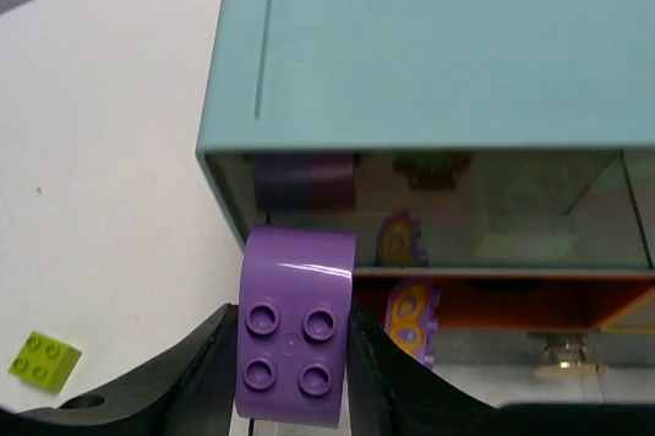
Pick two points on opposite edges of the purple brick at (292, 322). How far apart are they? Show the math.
True span ≈ 5.6 cm
Edge pixels: (283, 423), (301, 230)
Span in pixels = √((301 - 283)² + (423 - 230)²) = 194 px
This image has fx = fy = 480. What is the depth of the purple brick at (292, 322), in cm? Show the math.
Depth = focal length · true span / span in pixels = 480 · 5.6 / 194 = 13.9 cm
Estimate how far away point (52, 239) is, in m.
0.39
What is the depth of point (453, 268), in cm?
17.7
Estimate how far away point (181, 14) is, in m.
0.49
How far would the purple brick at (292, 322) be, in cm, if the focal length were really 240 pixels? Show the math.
Depth = focal length · true span / span in pixels = 240 · 5.6 / 194 = 6.9 cm
